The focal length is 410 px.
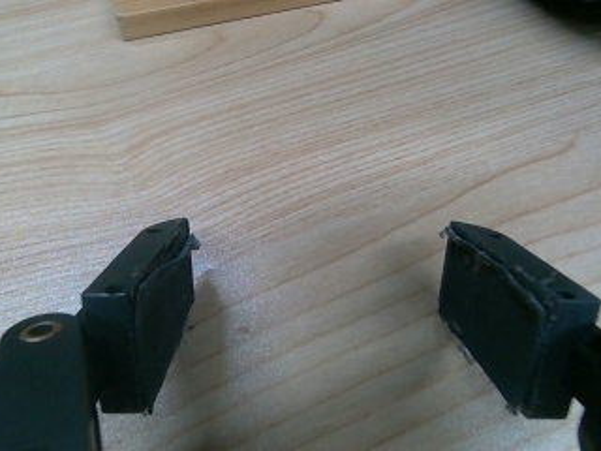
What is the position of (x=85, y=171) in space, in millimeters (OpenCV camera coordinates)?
(-67, -17, 123)

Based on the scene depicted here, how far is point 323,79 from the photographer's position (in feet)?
0.49

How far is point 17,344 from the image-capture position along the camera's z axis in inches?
2.30

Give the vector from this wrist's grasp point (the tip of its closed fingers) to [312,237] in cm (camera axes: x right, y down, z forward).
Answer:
(-0.1, -0.3, 0.3)

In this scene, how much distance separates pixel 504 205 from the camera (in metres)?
0.12

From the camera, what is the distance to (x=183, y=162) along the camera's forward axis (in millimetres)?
127

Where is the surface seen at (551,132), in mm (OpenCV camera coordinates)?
(84, -31, 141)

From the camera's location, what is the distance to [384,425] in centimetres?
9.4

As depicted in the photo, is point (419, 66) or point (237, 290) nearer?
point (237, 290)

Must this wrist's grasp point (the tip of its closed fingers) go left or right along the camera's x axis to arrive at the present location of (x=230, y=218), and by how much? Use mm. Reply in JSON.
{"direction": "left", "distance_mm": 24}

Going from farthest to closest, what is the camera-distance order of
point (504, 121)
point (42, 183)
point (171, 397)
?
point (504, 121) → point (42, 183) → point (171, 397)

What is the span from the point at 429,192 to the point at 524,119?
0.162 feet

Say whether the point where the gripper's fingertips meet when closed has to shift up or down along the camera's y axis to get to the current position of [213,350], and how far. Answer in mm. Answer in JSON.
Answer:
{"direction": "down", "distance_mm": 24}

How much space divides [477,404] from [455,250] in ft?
0.13

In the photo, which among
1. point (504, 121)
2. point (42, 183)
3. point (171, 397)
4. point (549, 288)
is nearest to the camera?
point (549, 288)

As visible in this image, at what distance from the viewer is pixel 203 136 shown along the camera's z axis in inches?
5.21

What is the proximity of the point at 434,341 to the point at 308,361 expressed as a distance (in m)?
0.03

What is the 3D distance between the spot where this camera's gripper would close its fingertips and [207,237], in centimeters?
3.1

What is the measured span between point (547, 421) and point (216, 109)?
0.411 feet

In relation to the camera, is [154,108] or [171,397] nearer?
[171,397]

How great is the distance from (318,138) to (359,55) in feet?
0.15

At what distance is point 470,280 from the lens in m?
0.08

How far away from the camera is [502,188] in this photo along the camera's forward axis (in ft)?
0.42

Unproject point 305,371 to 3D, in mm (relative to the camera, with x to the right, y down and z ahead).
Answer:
(1, 35, 98)

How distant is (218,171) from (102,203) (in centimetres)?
3.6

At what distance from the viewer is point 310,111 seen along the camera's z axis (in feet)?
0.46

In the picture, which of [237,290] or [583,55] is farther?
[583,55]
